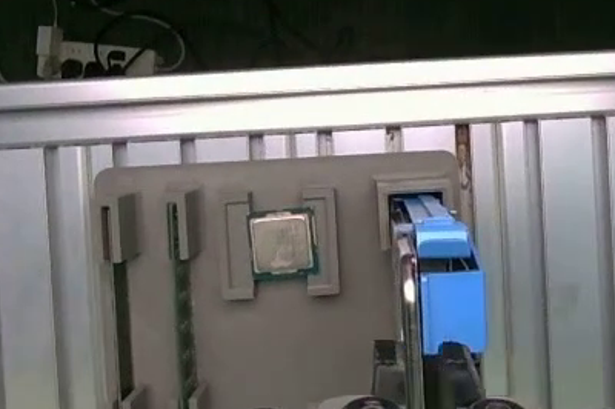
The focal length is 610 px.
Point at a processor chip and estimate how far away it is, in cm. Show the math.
Pixel: (283, 240)
Edge pixels: (250, 246), (315, 241)
Span in the image = √((315 − 250)² + (246 − 241)²) = 65 px
Real span ≈ 3.5 cm
Depth = focal length × real span ÷ span in the image = 610 × 3.5 ÷ 65 = 32.8 cm
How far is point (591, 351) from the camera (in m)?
0.354
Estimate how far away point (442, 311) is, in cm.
19.2
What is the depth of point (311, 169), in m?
0.344
